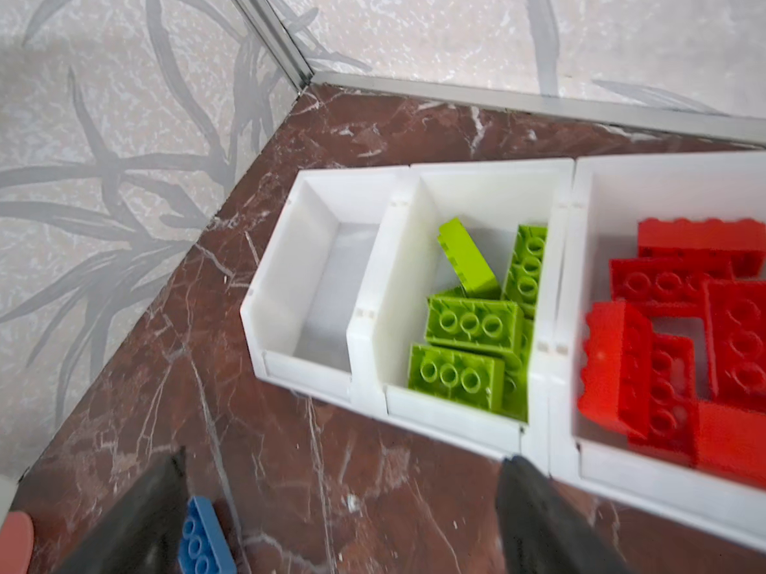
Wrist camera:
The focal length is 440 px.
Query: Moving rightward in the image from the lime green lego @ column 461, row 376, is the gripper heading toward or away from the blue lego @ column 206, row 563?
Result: away from
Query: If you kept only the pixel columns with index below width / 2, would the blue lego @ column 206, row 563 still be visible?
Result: yes
